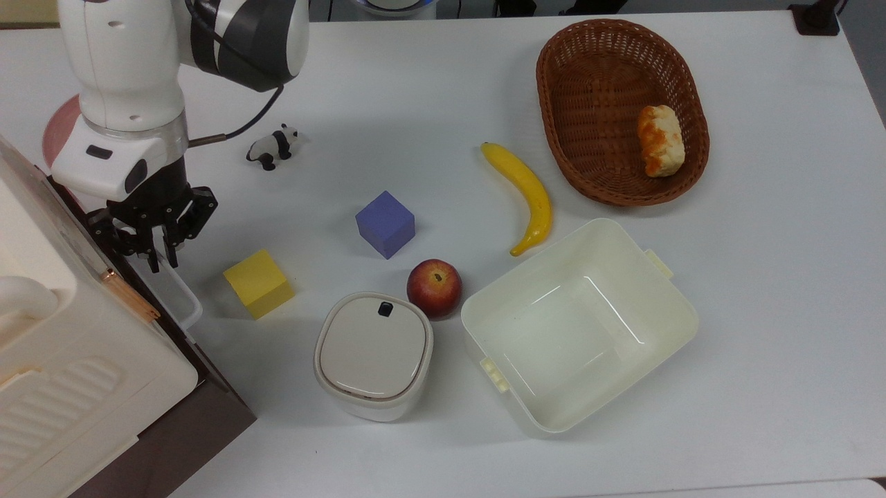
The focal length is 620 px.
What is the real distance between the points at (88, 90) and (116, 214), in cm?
16.0
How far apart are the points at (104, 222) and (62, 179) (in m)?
0.118
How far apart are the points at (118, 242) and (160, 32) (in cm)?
26.2
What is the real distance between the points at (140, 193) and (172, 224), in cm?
7.9
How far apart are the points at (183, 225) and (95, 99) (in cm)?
21.4
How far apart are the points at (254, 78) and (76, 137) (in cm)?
16.1
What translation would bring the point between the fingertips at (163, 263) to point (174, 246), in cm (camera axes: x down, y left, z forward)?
-2.0, -2.5, -2.7
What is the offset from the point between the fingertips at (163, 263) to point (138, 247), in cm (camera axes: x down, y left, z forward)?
-1.9, 0.6, -4.8
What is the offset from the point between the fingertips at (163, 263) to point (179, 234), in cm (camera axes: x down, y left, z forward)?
-3.4, -3.2, -2.9
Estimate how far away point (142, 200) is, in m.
0.608
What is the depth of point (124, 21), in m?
0.470
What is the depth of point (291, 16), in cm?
55.8
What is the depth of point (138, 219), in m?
0.644
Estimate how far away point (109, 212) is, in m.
0.636
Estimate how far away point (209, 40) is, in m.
0.552
